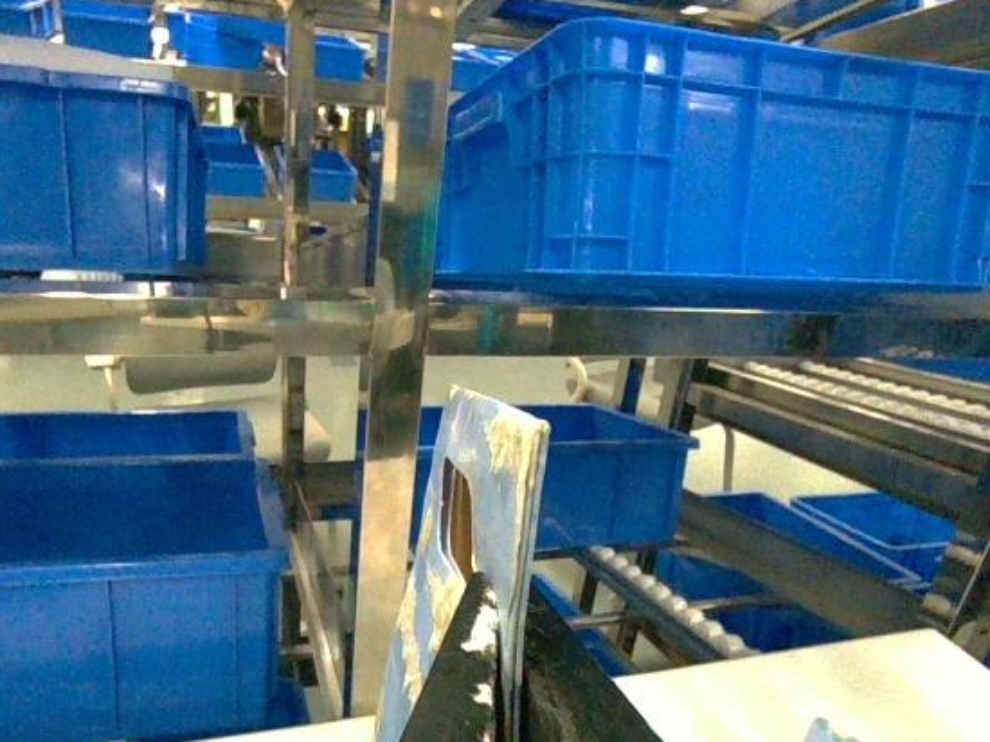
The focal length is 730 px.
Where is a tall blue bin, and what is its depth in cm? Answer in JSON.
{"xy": [728, 162], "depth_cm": 52.0}
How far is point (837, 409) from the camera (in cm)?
111.9
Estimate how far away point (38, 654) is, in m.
0.596
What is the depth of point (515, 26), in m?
1.028
